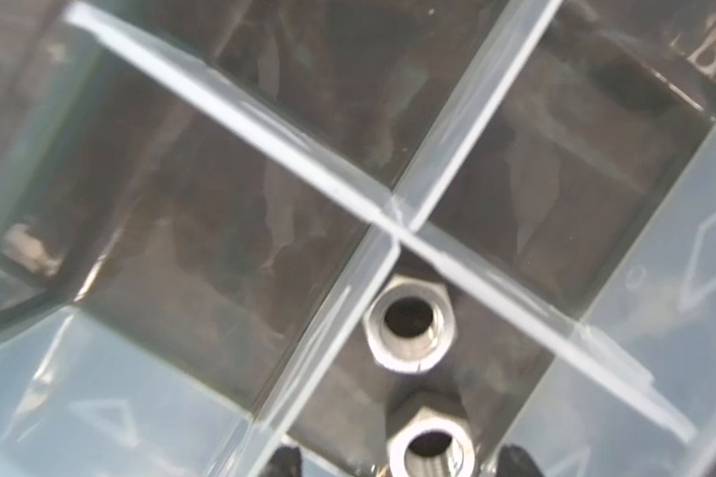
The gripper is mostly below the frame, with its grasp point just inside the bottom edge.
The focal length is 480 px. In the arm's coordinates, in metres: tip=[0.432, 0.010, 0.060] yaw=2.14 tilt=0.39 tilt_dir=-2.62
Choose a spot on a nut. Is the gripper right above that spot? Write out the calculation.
Nut: pixel (432, 455)
Going straight down, the gripper lands at: (386, 363)
Gap right in the picture ≈ 0.013 m
Gap up in the picture ≈ -0.024 m
Picture right, in the arm's axes = (cos(yaw), sin(yaw)) = (cos(2.14), sin(2.14)) = (-0.539, 0.842)
Picture up, in the arm's axes = (-sin(yaw), cos(yaw)) = (-0.842, -0.539)
Move = gap right × picture right + gap up × picture up = 0.013 × (-0.539, 0.842) + (-0.024) × (-0.842, -0.539) = (0.013, 0.024) m
Goal = tip + move = (0.432, 0.010) + (0.013, 0.024) = (0.445, 0.034) m
Distance to move = √(0.013² + 0.024²) = 0.027 m
Lined up (within 0.02 m)? 0.027 ≥ 0.02, so no
